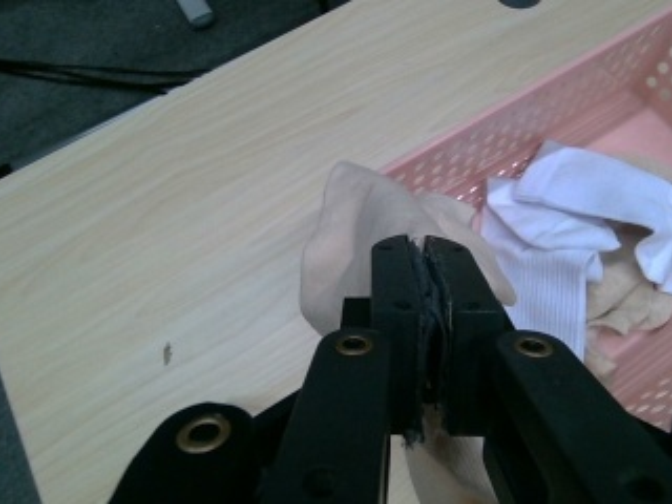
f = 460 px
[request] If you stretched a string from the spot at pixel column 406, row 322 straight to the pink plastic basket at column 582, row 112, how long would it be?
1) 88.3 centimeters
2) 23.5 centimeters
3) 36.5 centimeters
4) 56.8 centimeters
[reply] 3)
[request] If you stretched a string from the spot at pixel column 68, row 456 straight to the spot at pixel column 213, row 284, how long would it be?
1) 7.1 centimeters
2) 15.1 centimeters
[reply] 2)
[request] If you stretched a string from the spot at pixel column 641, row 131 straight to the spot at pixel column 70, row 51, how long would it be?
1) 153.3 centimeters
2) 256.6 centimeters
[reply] 1)
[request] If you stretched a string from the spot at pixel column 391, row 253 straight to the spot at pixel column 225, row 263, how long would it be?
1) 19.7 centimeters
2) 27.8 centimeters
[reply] 2)
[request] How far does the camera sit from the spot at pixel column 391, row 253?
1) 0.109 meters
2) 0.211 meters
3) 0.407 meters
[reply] 1)
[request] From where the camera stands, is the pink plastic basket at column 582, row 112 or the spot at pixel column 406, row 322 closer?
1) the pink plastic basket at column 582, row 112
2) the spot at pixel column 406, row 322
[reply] 2)
